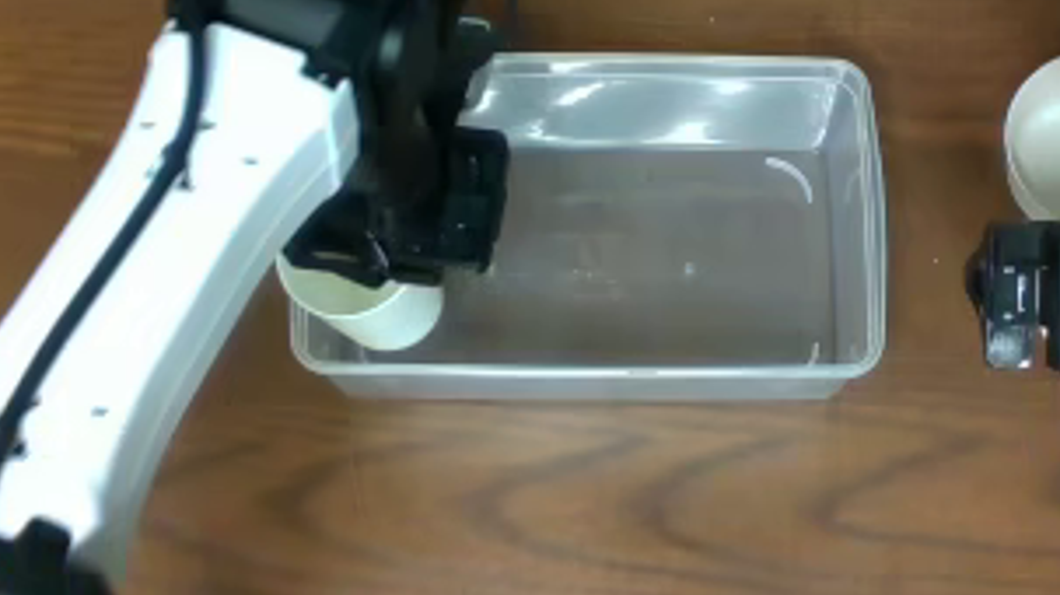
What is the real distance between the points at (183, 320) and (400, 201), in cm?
19.7
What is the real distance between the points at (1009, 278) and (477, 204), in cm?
23.7
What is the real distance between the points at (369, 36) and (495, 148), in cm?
18.6
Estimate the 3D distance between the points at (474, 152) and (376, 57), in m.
0.170
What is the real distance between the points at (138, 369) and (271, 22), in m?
0.127
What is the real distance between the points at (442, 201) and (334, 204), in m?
0.054
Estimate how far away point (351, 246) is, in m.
0.690
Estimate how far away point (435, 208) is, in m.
0.683
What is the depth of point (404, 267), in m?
0.706
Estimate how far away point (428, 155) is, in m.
0.654
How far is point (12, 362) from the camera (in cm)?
44.8
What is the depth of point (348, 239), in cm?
69.2
